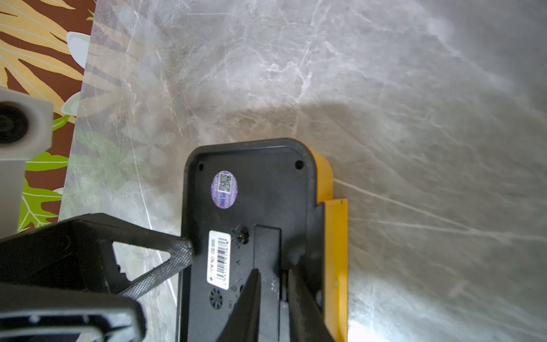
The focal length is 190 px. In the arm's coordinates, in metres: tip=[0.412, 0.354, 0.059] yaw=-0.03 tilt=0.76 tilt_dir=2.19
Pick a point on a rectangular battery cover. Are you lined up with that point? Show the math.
Rectangular battery cover: at (267, 248)
Spot straight below the gripper: (276, 277)
Gap right in the picture: about -0.005 m
Gap up in the picture: about 0.013 m
Picture right, in the arm's axes = (cos(yaw), sin(yaw)) = (cos(-0.03), sin(-0.03)) = (1.000, -0.030)
Picture up, in the arm's axes = (-sin(yaw), cos(yaw)) = (0.030, 1.000)
Move = gap right * picture right + gap up * picture up = -0.005 * (1.000, -0.030) + 0.013 * (0.030, 1.000) = (-0.005, 0.013) m
New position = tip + move = (0.412, 0.354) + (-0.005, 0.013) = (0.407, 0.367) m
Length of the move = sqrt((-0.005)^2 + 0.013^2) = 0.014 m
Lined up (within 0.02 m)? 0.014 < 0.02, so yes
